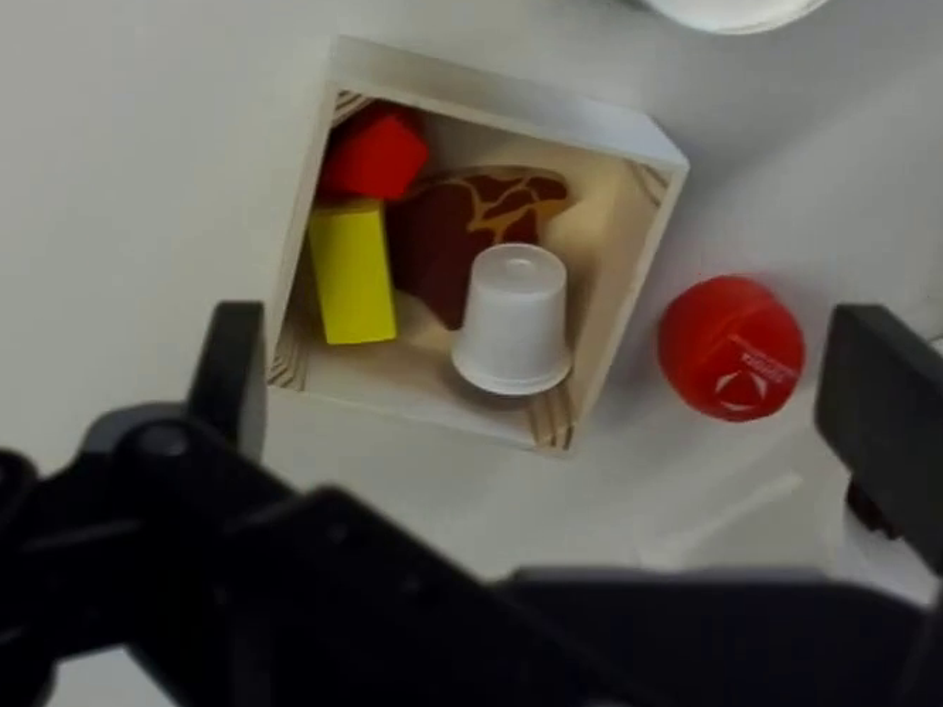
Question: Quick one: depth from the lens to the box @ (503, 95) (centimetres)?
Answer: 39.0 centimetres from the camera.

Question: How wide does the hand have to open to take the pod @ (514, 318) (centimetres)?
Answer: It's about 4.0 centimetres across.

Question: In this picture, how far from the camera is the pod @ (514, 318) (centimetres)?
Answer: Somewhere near 40.4 centimetres.

